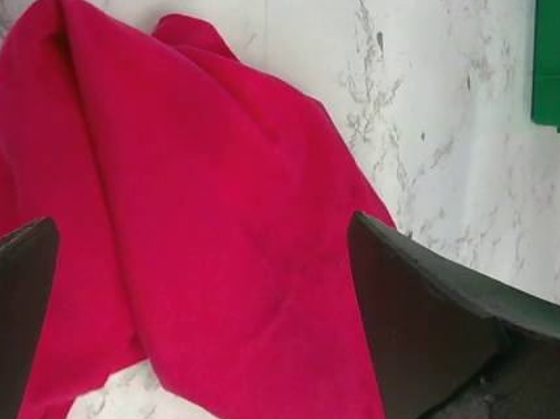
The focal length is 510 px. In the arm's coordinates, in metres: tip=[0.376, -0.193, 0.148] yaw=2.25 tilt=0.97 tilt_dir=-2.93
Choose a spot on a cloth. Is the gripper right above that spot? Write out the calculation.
Cloth: at (202, 187)
Spot straight below the gripper: (91, 200)
Offset right in the picture ≈ 0.062 m
Offset up in the picture ≈ 0.002 m
Picture right, in the arm's axes = (cos(yaw), sin(yaw)) = (cos(2.25), sin(2.25)) = (-0.628, 0.778)
Picture up, in the arm's axes = (-sin(yaw), cos(yaw)) = (-0.778, -0.628)
Move = offset right * picture right + offset up * picture up = 0.062 * (-0.628, 0.778) + 0.002 * (-0.778, -0.628) = (-0.040, 0.047) m
New position = tip + move = (0.376, -0.193) + (-0.040, 0.047) = (0.336, -0.146) m
Distance to move = sqrt((-0.040)^2 + 0.047^2) = 0.062 m
Lined up (within 0.02 m)? 0.062 >= 0.02, so no
